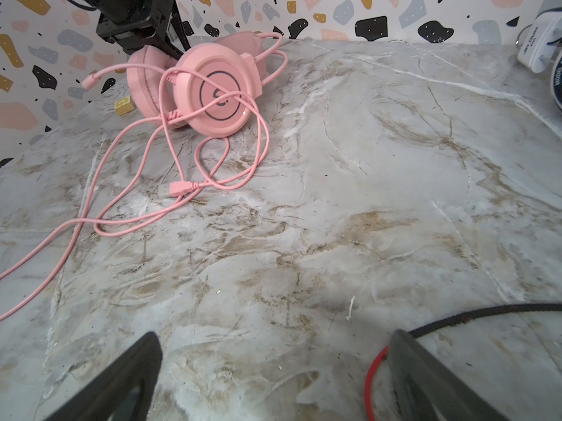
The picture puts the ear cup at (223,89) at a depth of twenty-eight centimetres.
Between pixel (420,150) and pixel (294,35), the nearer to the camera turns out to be pixel (420,150).
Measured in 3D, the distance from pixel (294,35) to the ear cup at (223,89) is thirty-two centimetres.
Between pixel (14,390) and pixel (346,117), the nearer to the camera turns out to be pixel (14,390).
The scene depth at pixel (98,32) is twenty-eight centimetres.
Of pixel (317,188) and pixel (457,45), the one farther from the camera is pixel (457,45).
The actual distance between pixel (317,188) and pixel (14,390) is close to thirty-one centimetres.
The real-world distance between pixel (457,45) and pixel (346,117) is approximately twenty-one centimetres.
